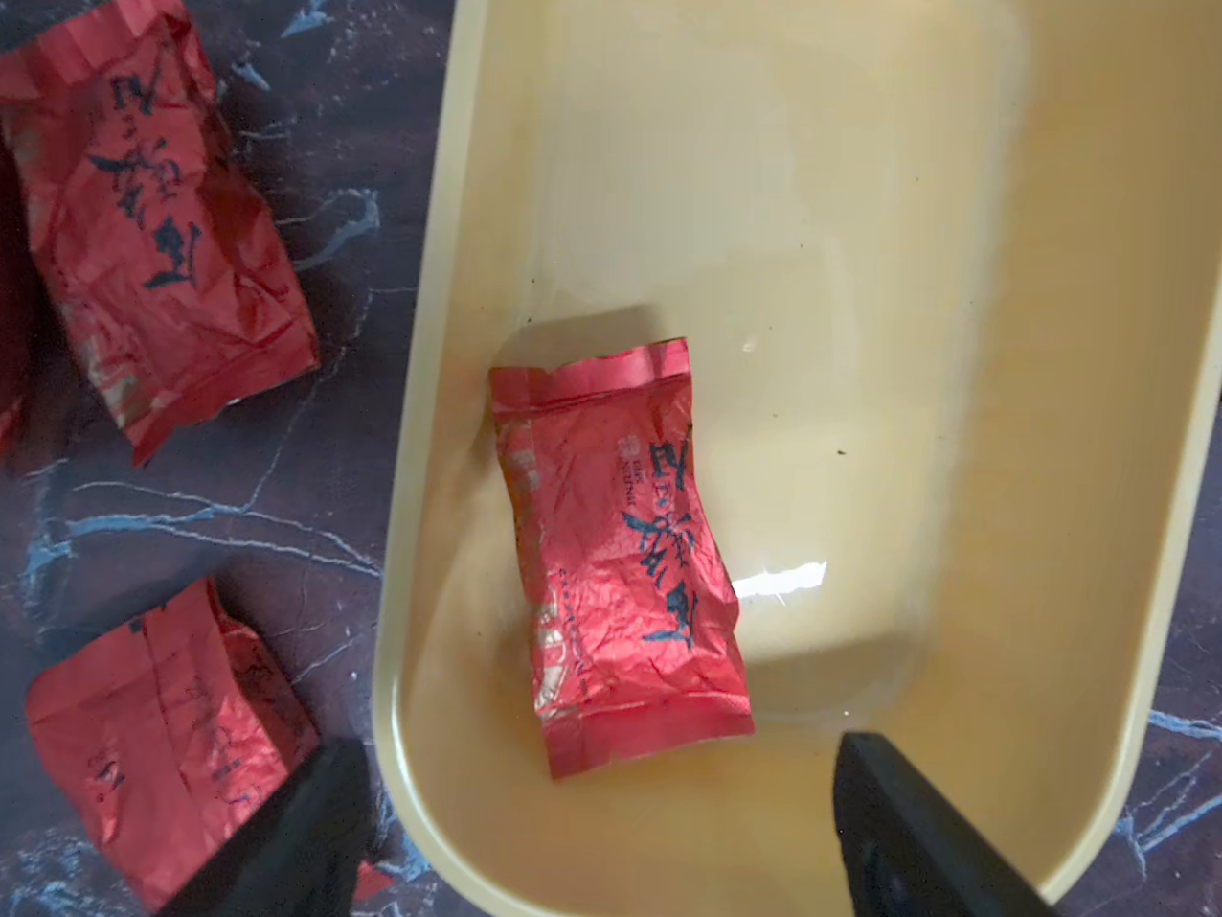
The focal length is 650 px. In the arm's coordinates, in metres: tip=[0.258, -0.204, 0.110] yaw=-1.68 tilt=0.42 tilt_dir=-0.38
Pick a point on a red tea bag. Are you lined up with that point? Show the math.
Red tea bag: at (636, 660)
Where the gripper would land: (569, 604)
Gap right in the picture ≈ 0.017 m
Gap up in the picture ≈ -0.014 m
Picture right, in the arm's axes = (cos(yaw), sin(yaw)) = (cos(-1.68), sin(-1.68)) = (-0.109, -0.994)
Picture up, in the arm's axes = (-sin(yaw), cos(yaw)) = (0.994, -0.109)
Move = gap right × picture right + gap up × picture up = 0.017 × (-0.109, -0.994) + (-0.014) × (0.994, -0.109) = (-0.016, -0.015) m
Goal = tip + move = (0.258, -0.204) + (-0.016, -0.015) = (0.242, -0.219) m
Length of the move = √((-0.016)² + (-0.015)²) = 0.022 m
Lined up (within 0.02 m)? 0.022 ≥ 0.02, so no
